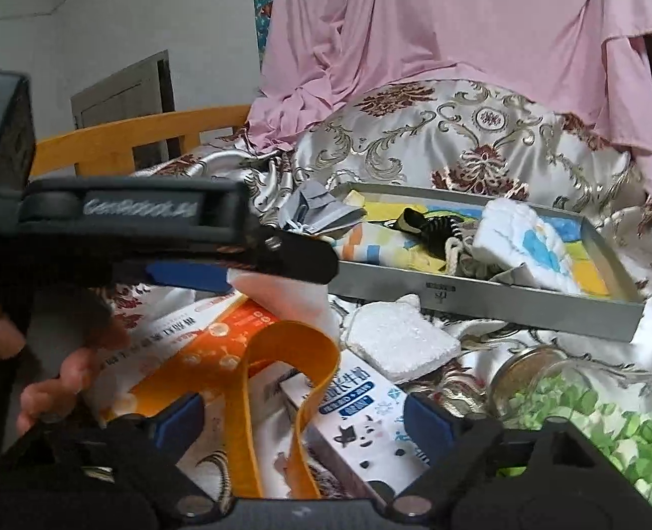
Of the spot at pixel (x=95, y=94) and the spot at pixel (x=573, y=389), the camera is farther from the spot at pixel (x=95, y=94).
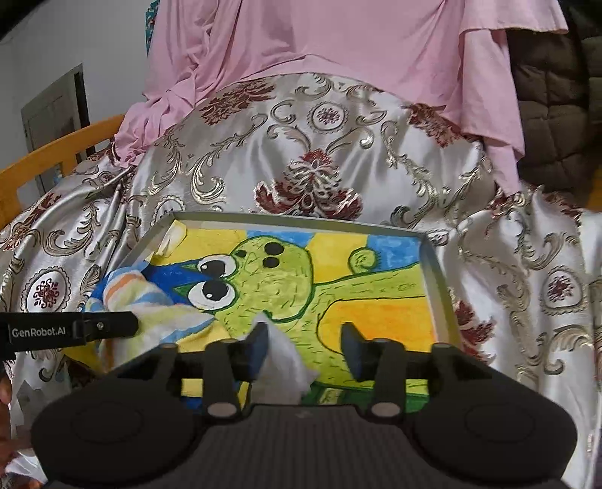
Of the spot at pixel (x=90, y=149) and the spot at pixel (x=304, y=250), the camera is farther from the spot at pixel (x=90, y=149).
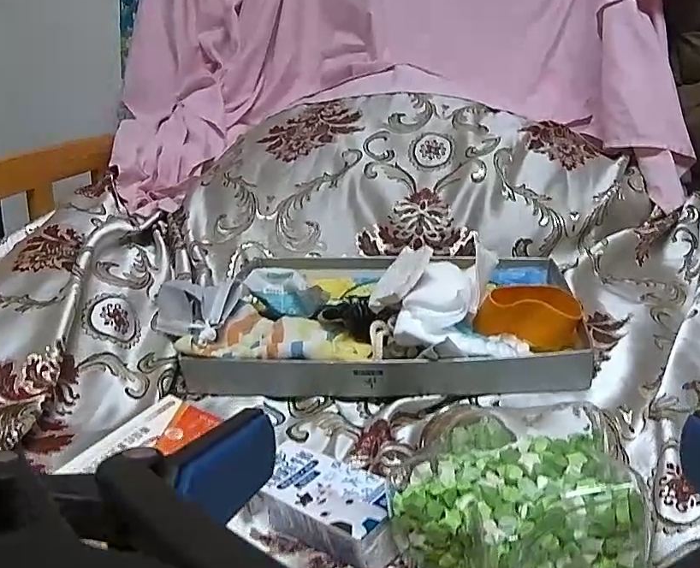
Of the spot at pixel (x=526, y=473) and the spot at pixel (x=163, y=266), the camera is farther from the spot at pixel (x=163, y=266).
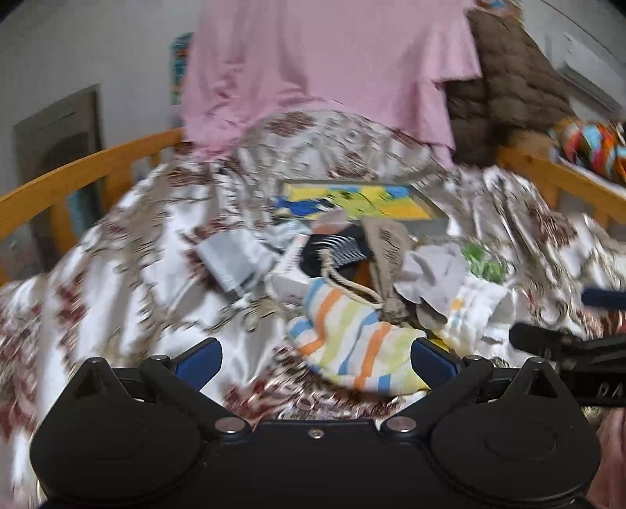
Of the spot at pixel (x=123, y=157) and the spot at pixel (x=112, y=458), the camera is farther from the spot at pixel (x=123, y=157).
